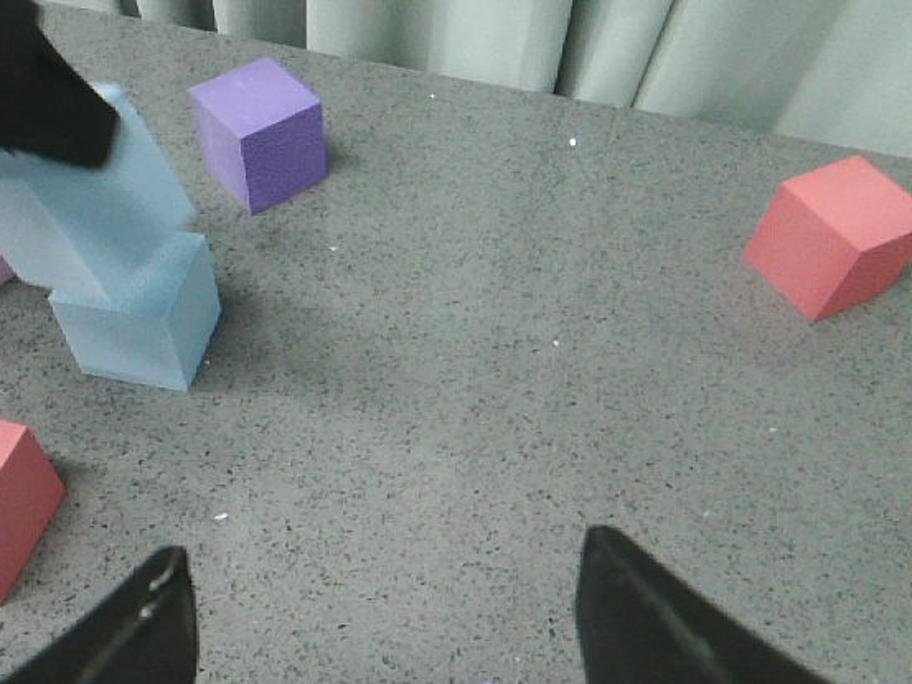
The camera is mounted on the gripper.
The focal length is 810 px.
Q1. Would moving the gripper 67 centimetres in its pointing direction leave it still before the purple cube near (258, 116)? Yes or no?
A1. No

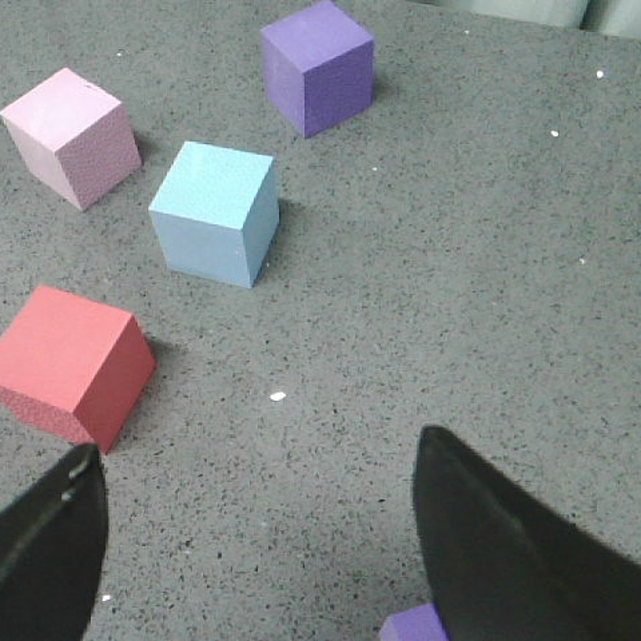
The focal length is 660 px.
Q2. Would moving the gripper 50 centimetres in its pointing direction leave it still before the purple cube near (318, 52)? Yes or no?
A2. No

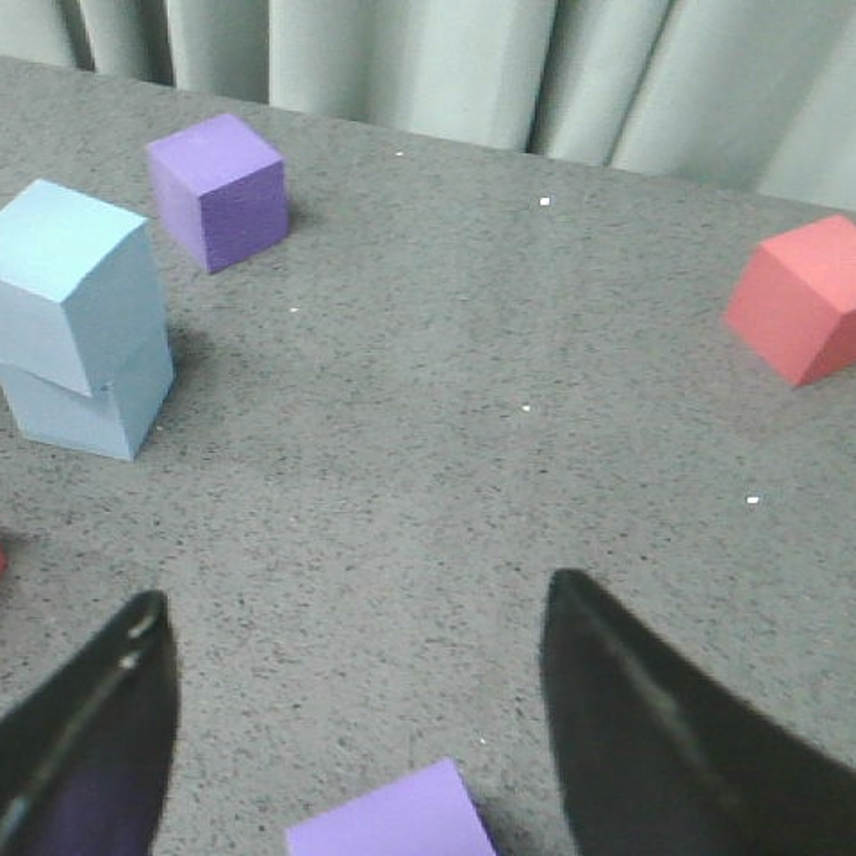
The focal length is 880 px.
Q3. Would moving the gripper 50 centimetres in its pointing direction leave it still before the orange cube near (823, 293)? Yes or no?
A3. No

